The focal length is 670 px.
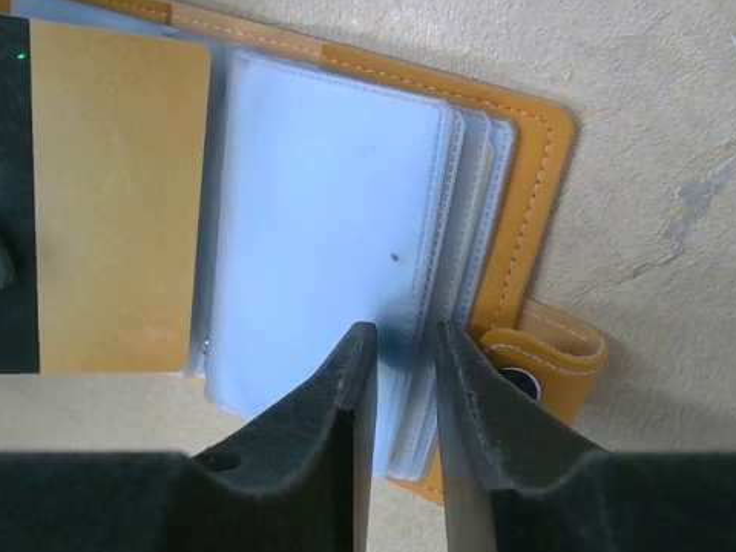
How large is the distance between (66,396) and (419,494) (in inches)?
5.32

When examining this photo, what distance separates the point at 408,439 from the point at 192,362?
65 mm

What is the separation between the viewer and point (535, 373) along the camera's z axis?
14.2 cm

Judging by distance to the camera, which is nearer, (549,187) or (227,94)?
(549,187)

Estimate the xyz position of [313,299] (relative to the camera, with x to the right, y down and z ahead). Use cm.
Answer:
(-1.2, 0.6, 15.8)

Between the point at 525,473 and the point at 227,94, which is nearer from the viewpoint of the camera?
the point at 525,473

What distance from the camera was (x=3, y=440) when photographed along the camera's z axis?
26.6cm

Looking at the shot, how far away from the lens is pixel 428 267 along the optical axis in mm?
141

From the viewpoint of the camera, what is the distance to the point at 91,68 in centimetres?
14.6

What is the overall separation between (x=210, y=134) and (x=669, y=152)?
0.334ft

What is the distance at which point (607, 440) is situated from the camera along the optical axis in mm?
147

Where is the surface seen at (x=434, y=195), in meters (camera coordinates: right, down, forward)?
(0.014, -0.016, 0.136)

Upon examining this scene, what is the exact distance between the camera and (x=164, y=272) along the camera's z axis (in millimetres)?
168

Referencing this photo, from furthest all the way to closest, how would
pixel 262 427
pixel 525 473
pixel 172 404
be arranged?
1. pixel 172 404
2. pixel 262 427
3. pixel 525 473

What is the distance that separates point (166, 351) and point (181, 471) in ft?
0.47

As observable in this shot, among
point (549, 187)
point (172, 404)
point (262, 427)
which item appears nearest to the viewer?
point (262, 427)

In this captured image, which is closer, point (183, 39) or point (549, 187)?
point (549, 187)

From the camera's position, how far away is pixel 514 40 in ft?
0.43

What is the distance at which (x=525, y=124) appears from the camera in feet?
0.43

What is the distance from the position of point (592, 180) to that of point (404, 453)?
0.08 meters

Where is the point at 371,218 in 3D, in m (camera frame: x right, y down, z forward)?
(0.001, -0.012, 0.144)

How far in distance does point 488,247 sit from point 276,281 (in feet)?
0.17

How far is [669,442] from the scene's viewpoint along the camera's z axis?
140 mm
